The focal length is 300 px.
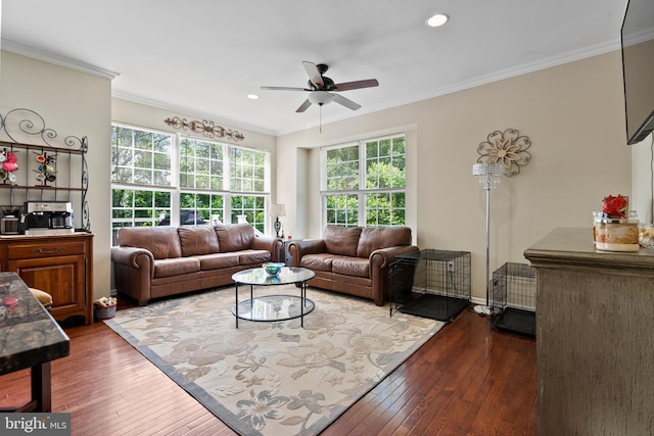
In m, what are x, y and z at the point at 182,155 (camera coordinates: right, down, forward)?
(-2.34, -1.01, 4.93)

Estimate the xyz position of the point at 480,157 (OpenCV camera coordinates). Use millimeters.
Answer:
(1894, -743, 3744)

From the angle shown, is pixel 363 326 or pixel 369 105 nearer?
pixel 363 326

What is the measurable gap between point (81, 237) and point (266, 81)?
2.67 m

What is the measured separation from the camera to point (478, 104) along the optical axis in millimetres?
3771

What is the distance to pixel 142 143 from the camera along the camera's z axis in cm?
450

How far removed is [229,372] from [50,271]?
6.95 feet

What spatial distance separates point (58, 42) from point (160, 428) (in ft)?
11.8

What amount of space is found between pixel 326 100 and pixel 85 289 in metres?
3.18

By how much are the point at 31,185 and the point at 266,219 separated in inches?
141

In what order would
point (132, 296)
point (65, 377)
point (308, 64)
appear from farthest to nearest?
point (132, 296)
point (308, 64)
point (65, 377)

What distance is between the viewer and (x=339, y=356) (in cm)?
241

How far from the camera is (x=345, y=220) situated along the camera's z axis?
217 inches

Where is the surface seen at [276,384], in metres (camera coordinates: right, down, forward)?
(-0.34, 1.12, 2.04)

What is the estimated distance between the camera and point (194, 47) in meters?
3.04

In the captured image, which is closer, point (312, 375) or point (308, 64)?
point (312, 375)

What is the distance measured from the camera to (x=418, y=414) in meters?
1.76

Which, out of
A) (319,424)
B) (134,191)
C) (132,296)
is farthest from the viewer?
(134,191)

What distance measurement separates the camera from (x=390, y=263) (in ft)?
12.0

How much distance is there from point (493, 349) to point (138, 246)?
13.9 ft

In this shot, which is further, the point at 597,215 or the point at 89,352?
the point at 89,352

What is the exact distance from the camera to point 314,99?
3334 mm

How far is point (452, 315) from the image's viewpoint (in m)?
3.33
